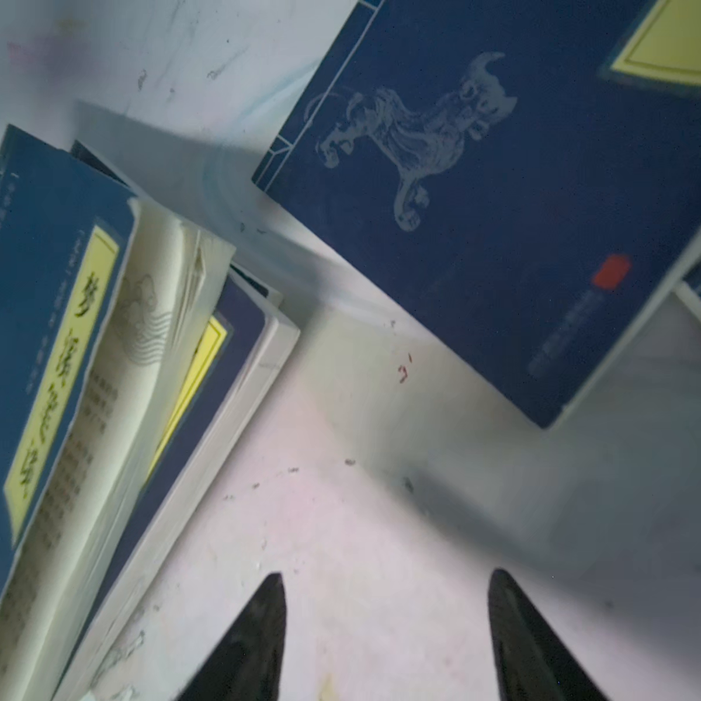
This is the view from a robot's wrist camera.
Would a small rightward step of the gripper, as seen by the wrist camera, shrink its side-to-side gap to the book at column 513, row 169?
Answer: Yes.
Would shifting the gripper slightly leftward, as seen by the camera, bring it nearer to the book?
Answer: No.
